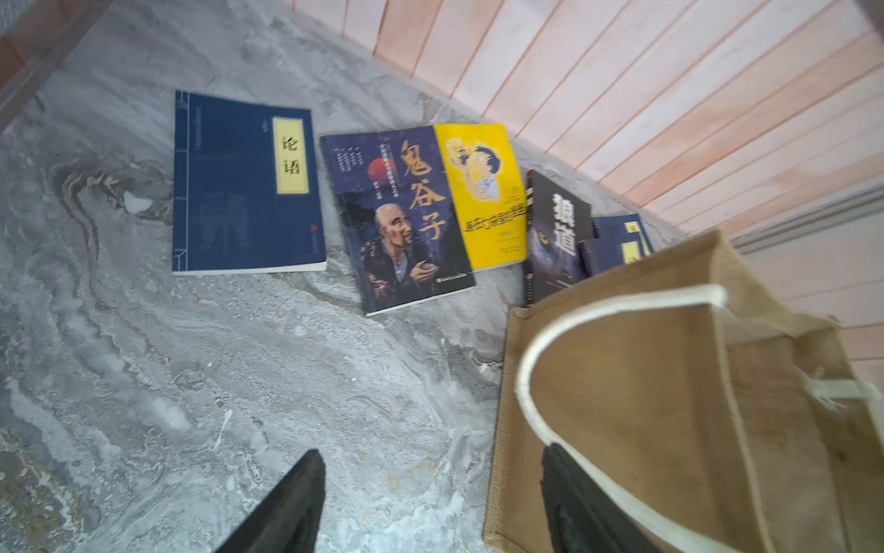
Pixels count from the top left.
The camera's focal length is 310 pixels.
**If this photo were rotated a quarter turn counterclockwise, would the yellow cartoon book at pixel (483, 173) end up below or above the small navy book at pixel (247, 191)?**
Above

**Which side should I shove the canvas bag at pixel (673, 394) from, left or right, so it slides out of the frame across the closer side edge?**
Left

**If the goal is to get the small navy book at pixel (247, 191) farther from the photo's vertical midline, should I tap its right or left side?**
Right

